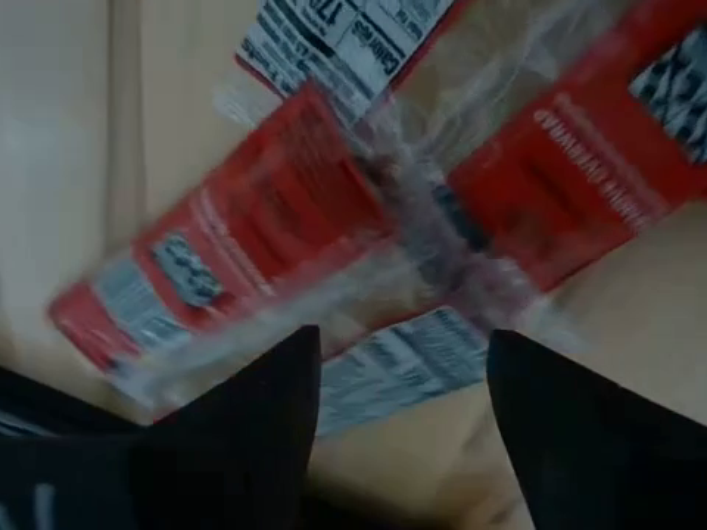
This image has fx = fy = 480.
- nearest pick (the spot at pixel (307, 367), the spot at pixel (452, 81)): the spot at pixel (307, 367)
- distance from the spot at pixel (452, 81) to the spot at pixel (349, 423): 120 millimetres
- depth of the spot at pixel (455, 47): 104 millimetres
- depth reading for the spot at pixel (392, 426): 172 millimetres
